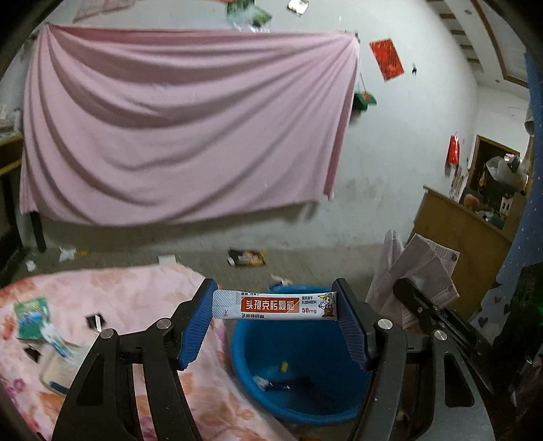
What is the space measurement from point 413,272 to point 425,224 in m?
0.623

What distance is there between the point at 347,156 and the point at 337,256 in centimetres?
72.2

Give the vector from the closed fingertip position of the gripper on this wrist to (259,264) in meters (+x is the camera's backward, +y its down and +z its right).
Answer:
(-1.078, 0.170, -0.075)

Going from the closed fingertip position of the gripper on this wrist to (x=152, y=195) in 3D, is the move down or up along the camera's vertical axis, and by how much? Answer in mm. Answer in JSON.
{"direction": "up", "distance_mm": 187}

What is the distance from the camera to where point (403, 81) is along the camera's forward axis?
1.107 metres

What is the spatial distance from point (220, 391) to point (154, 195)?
0.900 metres

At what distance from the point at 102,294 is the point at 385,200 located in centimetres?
187.6

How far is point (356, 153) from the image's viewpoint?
4.154 feet

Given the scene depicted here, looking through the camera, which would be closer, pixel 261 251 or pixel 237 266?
pixel 237 266

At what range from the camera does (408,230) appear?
198.9cm

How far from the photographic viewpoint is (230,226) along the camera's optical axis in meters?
1.184

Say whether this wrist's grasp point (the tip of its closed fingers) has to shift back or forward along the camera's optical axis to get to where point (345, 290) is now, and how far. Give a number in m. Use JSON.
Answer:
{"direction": "back", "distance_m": 0.035}

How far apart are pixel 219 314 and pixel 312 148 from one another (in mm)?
1094

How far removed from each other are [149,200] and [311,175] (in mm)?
852

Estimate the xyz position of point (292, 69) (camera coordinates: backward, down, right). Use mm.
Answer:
(-830, -812, 102)

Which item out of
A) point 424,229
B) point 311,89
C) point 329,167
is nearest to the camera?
point 424,229

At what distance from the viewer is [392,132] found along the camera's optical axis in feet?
4.249

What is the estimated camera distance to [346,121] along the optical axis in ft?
3.359

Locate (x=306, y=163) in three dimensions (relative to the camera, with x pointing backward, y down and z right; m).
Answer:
(-1.084, -0.354, 0.182)

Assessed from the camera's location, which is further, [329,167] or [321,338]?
[329,167]

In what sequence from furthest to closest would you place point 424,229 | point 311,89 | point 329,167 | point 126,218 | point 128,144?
1. point 329,167
2. point 311,89
3. point 126,218
4. point 128,144
5. point 424,229

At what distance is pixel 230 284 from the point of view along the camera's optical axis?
1007 mm

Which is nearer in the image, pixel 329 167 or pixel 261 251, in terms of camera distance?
pixel 329 167

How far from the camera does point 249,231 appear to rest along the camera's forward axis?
124.7cm

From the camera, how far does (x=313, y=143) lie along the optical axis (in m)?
1.041

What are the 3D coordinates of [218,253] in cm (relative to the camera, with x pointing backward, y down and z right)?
(-120.6, 14.7, -32.2)

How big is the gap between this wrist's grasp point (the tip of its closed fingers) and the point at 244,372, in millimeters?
176
